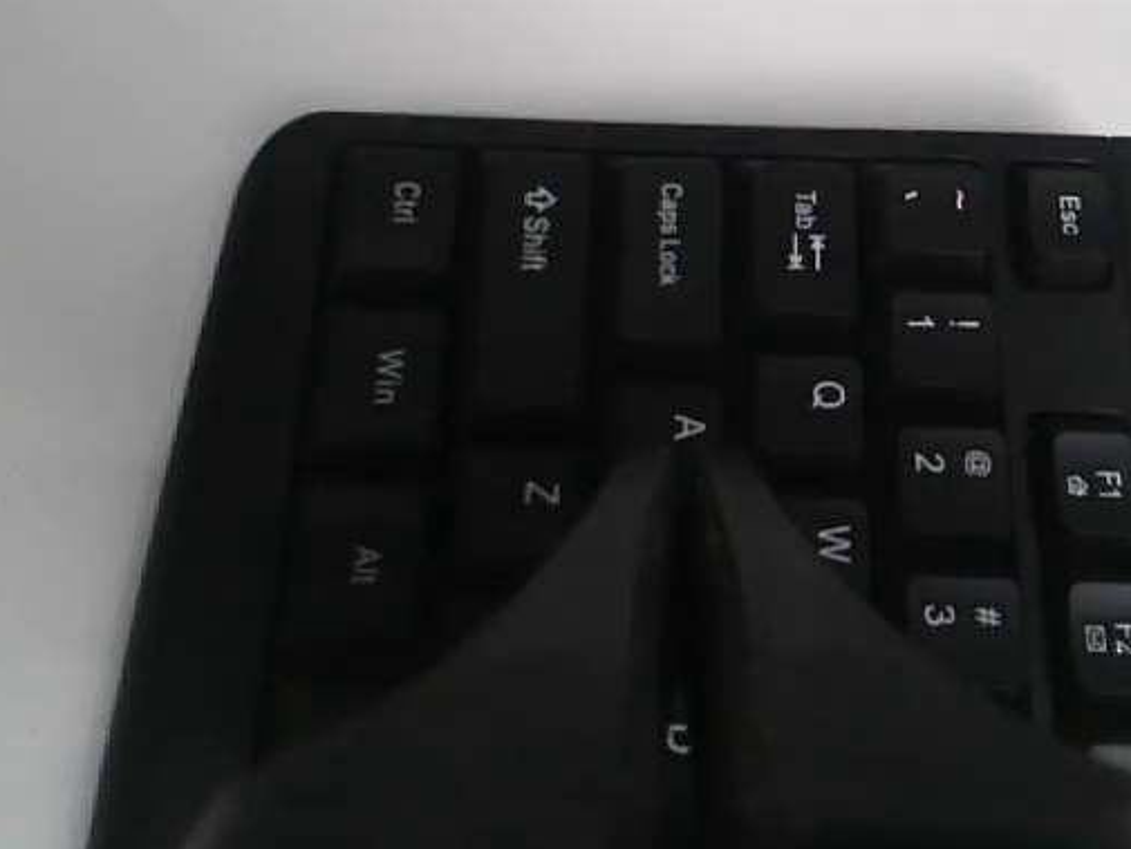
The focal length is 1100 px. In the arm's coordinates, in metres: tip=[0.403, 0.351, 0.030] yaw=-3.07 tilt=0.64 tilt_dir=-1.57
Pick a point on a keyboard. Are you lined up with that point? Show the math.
Keyboard: at (941, 328)
Spot straight below the gripper: (658, 585)
Offset right in the image ≈ 0.038 m
Offset up in the image ≈ 0.034 m
Image right, in the arm's axes = (cos(yaw), sin(yaw)) = (cos(-3.07), sin(-3.07)) = (-0.997, -0.072)
Image up, in the arm's axes = (-sin(yaw), cos(yaw)) = (0.072, -0.997)
Move = offset right · image right + offset up · image up = 0.038 · (-0.997, -0.072) + 0.034 · (0.072, -0.997) = (-0.035, -0.037) m
Target = tip + move = (0.403, 0.351) + (-0.035, -0.037) = (0.368, 0.314) m
Length of the move = √((-0.035)² + (-0.037)²) = 0.051 m
Lined up (within 0.02 m)? 0.051 ≥ 0.02, so no
